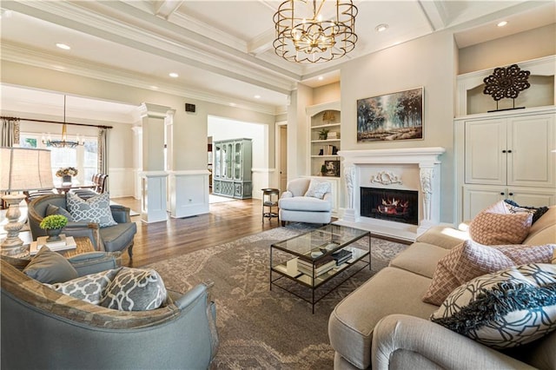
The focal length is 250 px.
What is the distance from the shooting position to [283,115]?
7562mm

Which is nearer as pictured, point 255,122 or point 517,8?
point 517,8

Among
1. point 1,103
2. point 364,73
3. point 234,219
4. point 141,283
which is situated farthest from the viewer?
point 1,103

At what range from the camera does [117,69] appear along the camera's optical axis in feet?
14.8

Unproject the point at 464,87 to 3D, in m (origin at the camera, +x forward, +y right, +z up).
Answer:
(3.84, 2.83, 1.48)

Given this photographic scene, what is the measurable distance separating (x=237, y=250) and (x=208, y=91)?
399cm

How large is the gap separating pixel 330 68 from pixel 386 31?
129cm

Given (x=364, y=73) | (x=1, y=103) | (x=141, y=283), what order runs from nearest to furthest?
(x=141, y=283)
(x=364, y=73)
(x=1, y=103)

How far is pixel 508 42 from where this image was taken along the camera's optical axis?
371 centimetres

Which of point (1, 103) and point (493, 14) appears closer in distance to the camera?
point (493, 14)

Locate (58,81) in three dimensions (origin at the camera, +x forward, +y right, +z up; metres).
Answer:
(4.03, -3.49, 1.65)

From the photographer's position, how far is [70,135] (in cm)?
772

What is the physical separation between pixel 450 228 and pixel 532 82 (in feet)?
8.73

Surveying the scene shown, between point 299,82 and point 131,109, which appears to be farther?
point 131,109

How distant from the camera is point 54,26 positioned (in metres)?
3.08

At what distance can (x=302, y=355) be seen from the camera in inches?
63.1

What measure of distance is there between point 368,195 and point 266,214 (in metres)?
2.13

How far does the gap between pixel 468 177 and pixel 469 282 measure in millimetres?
3444

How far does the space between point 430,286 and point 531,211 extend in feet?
5.16

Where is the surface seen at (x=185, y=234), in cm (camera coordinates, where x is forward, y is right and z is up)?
(434, -159, -84)

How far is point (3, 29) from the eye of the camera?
3174 millimetres

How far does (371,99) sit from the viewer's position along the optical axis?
452 cm

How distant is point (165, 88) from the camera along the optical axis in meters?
5.23
